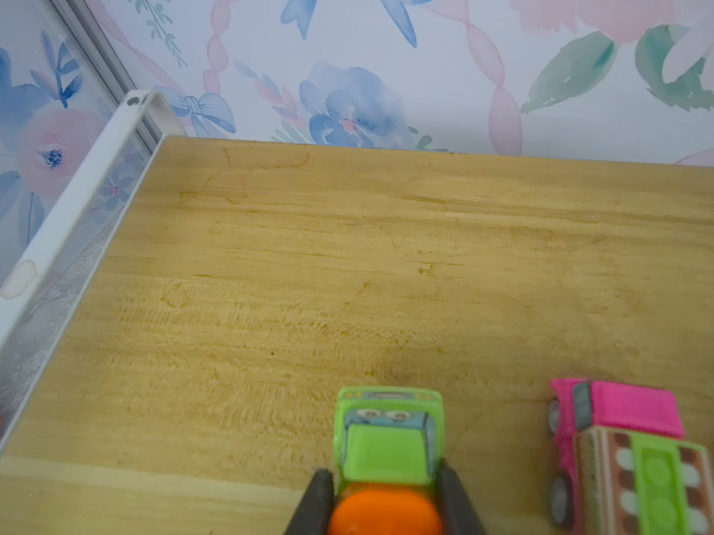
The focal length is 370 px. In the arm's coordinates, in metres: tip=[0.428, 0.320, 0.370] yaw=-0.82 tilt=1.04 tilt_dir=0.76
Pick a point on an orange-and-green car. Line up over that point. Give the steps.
Orange-and-green car: pixel (384, 520)
Going straight down, the gripper lands at: (378, 490)
Gap right in the image ≈ 0.002 m
Gap up in the image ≈ -0.006 m
Image right, in the arm's axes = (cos(yaw), sin(yaw)) = (cos(-0.82), sin(-0.82)) = (0.682, -0.731)
Image up, in the arm's axes = (-sin(yaw), cos(yaw)) = (0.731, 0.682)
Move = gap right × image right + gap up × image up = 0.002 × (0.682, -0.731) + (-0.006) × (0.731, 0.682) = (-0.003, -0.006) m
Target = tip + move = (0.428, 0.320) + (-0.003, -0.006) = (0.425, 0.314) m
Distance to move = √((-0.003)² + (-0.006)²) = 0.007 m
Lined up before the move (within 0.02 m)? 0.007 < 0.02, so yes
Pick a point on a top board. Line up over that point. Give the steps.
Top board: pixel (339, 268)
Going straight down, the gripper lands at: (378, 490)
Gap right in the image ≈ -0.015 m
Gap up in the image ≈ 0.074 m
Image right, in the arm's axes = (cos(yaw), sin(yaw)) = (cos(-0.82), sin(-0.82)) = (0.682, -0.731)
Image up, in the arm's axes = (-sin(yaw), cos(yaw)) = (0.731, 0.682)
Move = gap right × image right + gap up × image up = -0.015 × (0.682, -0.731) + 0.074 × (0.731, 0.682) = (0.044, 0.061) m
Target = tip + move = (0.428, 0.320) + (0.044, 0.061) = (0.472, 0.381) m
Distance to move = √(0.044² + 0.061²) = 0.075 m
Lined up before the move (within 0.02 m)? 0.075 ≥ 0.02, so no
